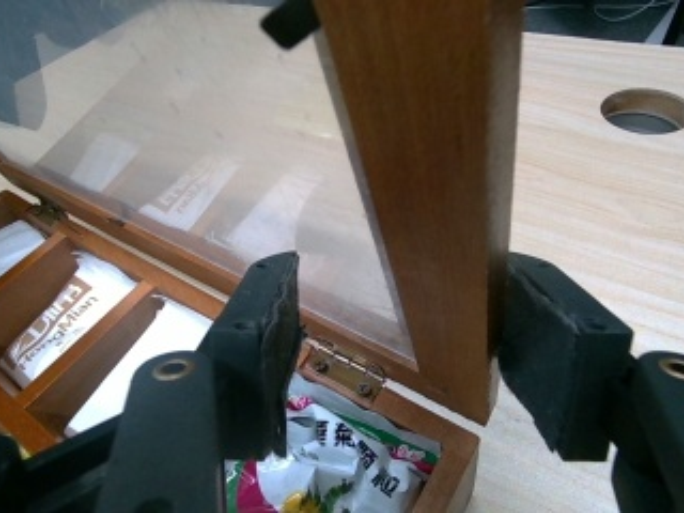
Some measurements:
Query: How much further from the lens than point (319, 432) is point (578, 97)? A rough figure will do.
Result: 16 cm
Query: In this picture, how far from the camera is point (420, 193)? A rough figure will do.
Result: 6 cm
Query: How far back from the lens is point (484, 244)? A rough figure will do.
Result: 6 cm
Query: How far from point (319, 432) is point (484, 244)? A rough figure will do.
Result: 9 cm
